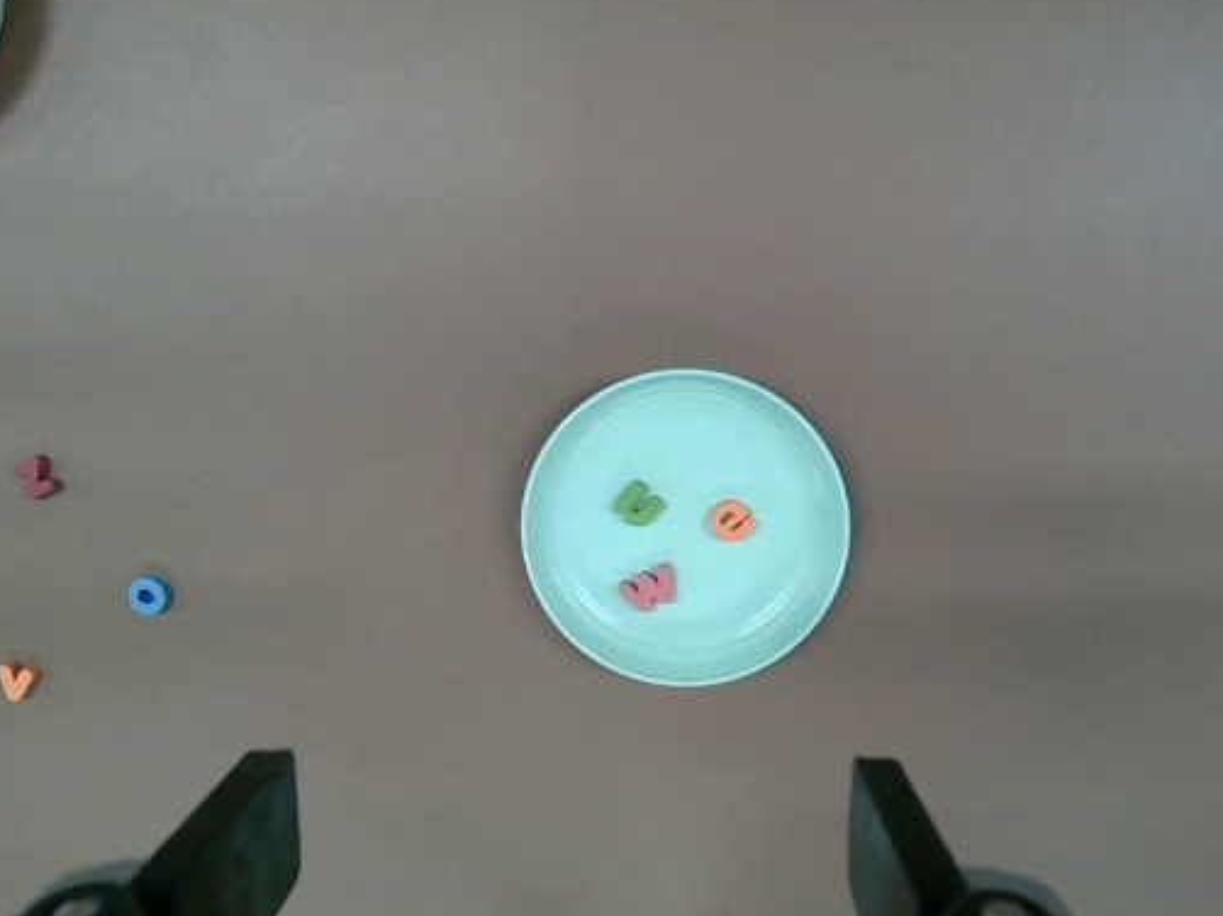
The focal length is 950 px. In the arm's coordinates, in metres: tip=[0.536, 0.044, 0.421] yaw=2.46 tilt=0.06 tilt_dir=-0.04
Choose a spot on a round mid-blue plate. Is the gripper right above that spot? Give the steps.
Round mid-blue plate: at (700, 437)
Going straight down, the gripper lands at: (653, 428)
Gap right in the image ~ 0.029 m
Gap up in the image ~ -0.005 m
Image right, in the arm's axes = (cos(yaw), sin(yaw)) = (cos(2.46), sin(2.46)) = (-0.777, 0.630)
Image up, in the arm's axes = (-sin(yaw), cos(yaw)) = (-0.630, -0.777)
Move = gap right * image right + gap up * image up = 0.029 * (-0.777, 0.630) + (-0.005) * (-0.630, -0.777) = (-0.019, 0.022) m
Goal = tip + move = (0.536, 0.044) + (-0.019, 0.022) = (0.517, 0.066) m
Length of the move = sqrt((-0.019)**2 + 0.022**2) = 0.029 m
Lined up (within 0.02 m)? 0.029 >= 0.02, so no
